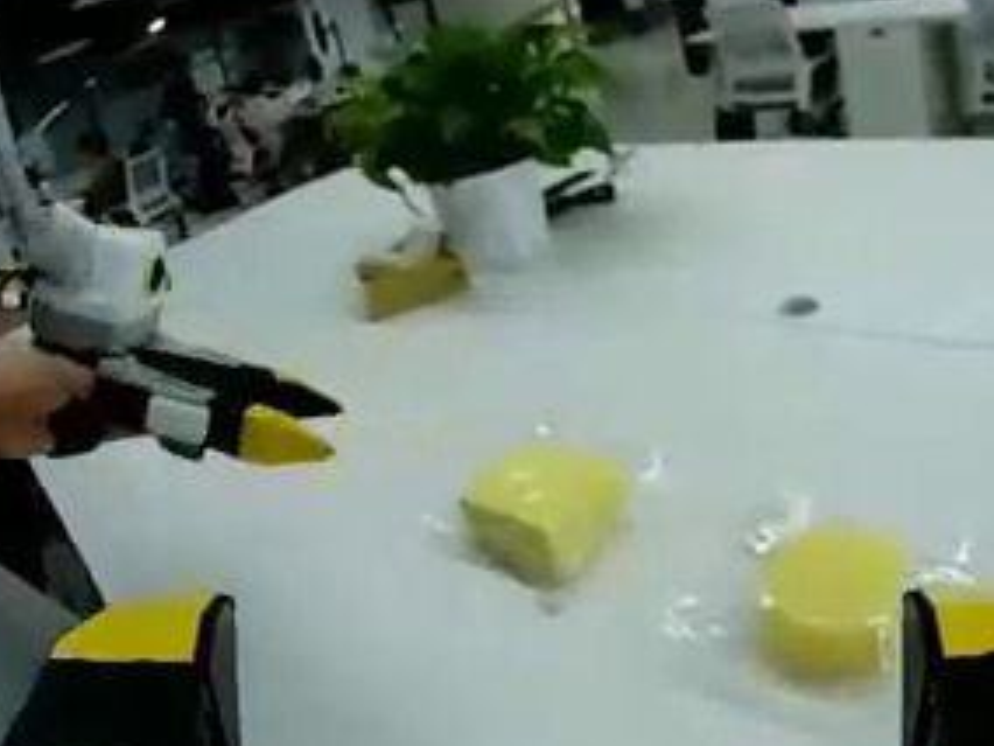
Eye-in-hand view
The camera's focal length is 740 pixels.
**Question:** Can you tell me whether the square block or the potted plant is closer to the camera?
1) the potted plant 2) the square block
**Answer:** 2

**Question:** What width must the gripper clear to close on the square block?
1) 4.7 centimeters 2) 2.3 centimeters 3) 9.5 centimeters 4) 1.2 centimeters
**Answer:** 3

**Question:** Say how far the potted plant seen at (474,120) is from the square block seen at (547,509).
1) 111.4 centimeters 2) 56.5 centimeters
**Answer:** 2

